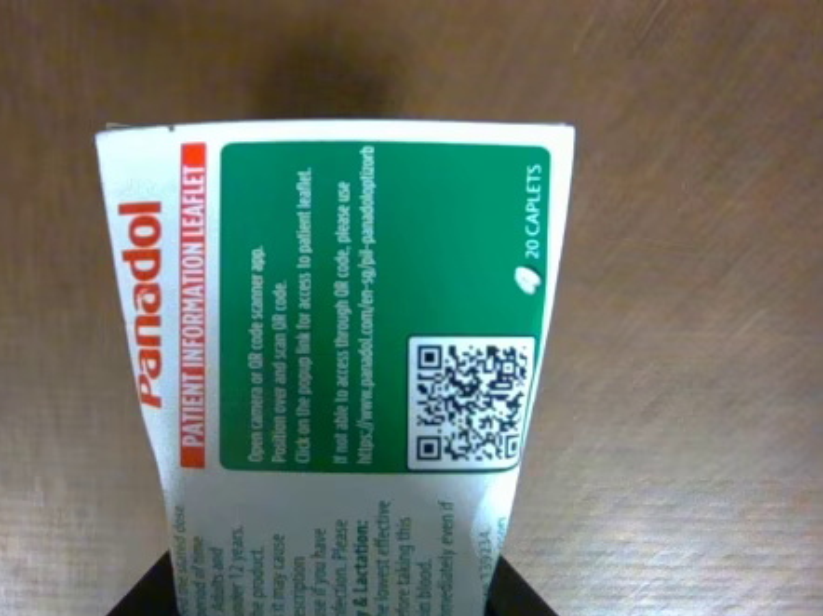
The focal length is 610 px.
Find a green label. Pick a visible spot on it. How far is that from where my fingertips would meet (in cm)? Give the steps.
Where the fingertips would meet: at (330, 550), depth ~ 9.5 cm
Green label: at (382, 233), depth ~ 6.0 cm
Ahead = object depth - fingertip depth = 6.0 - 9.5 = -3.5 cm
Right of the fingertips ~ 0.6 cm
Down from the fingertips ~ -4.4 cm
Distance = sqrt(ahead**2 + right**2 + down**2) = sqrt((-3.5)**2 + 0.6**2 + (-4.4)**2) = 5.7 cm
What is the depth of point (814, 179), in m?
0.102
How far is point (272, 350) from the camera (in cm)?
6.2
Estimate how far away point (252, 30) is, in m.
0.098
